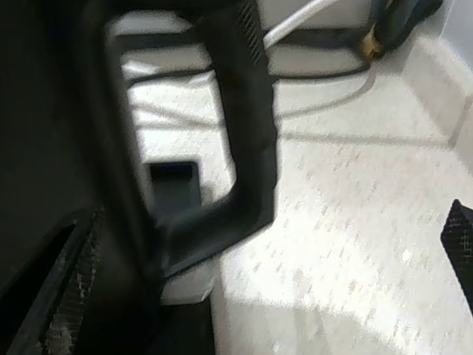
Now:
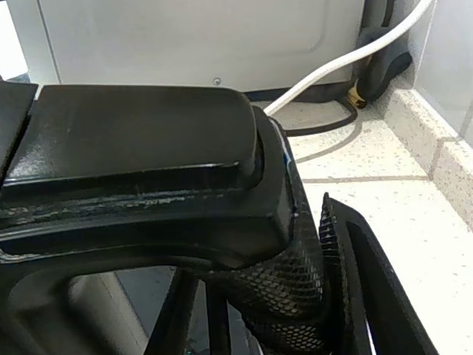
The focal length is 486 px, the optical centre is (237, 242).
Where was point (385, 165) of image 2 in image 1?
[398, 127]
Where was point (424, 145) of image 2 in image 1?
[448, 105]
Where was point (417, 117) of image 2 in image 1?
[443, 71]
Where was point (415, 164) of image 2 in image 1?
[434, 128]
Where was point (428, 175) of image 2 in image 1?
[449, 142]
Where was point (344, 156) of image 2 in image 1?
[350, 112]
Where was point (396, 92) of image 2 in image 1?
[420, 42]
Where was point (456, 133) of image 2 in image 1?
out of view
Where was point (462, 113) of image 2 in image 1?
out of view
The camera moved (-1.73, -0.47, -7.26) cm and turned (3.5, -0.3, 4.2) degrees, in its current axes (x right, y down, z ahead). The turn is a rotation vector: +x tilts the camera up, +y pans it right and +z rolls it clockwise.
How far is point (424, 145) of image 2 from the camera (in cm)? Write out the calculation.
Match in image 1: (448, 105)
Lens distortion: small
With the camera's turn undone = (448, 105) rotated by (-3.5, 0.3, -4.2) degrees = (438, 121)
Parallax in y = 121 - 145 = -24 px
Pixels from centre = 121 - 242 = -121 px
Depth = (focal length * move down - pixels from centre * move ahead) / parallax = (486 * (-0.47) - (-121) * (-7.26)) / (-24) = (-228.42 - 878.46) / (-24) = -1106.88 / (-24) = 46.1 cm
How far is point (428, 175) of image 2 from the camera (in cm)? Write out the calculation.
Match in image 1: (449, 142)
Lens distortion: small
With the camera's turn undone = (449, 142) rotated by (-3.5, 0.3, -4.2) degrees = (443, 157)
Parallax in y = 157 - 175 = -18 px
Pixels from centre = 157 - 242 = -85 px
Depth = (focal length * move down - pixels from centre * move ahead) / parallax = (486 * (-0.47) - (-85) * (-7.26)) / (-18) = (-228.42 - 617.1) / (-18) = -845.52 / (-18) = 47.0 cm
